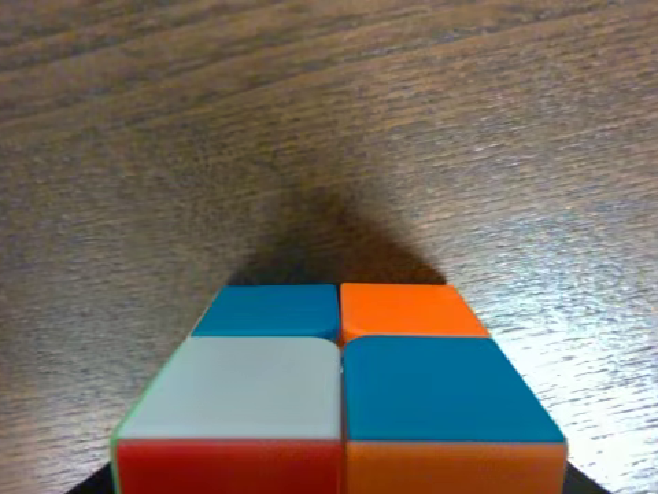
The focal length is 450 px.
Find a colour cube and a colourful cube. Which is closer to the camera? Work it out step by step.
Colour cube: at (236, 426), depth ≈ 5.1 cm
Colourful cube: at (385, 309), depth ≈ 8.3 cm
Compare the depths: 5.1 < 8.3
Closer to the camera: colour cube
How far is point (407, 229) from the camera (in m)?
0.094
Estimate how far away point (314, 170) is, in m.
0.089
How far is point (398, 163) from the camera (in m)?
0.090
